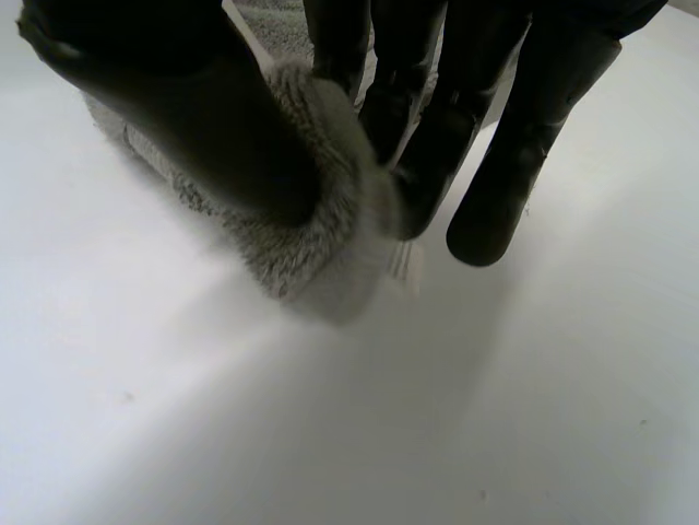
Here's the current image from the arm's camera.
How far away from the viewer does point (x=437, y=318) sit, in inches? Looks like 5.8 in.
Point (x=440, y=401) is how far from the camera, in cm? 12.9 cm.
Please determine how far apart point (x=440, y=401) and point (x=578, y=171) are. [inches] Around 6.5 in, point to point.
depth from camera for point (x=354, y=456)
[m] Looks like 0.116 m.
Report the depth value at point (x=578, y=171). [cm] 22.8 cm or so.
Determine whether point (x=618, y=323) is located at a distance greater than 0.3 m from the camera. No.
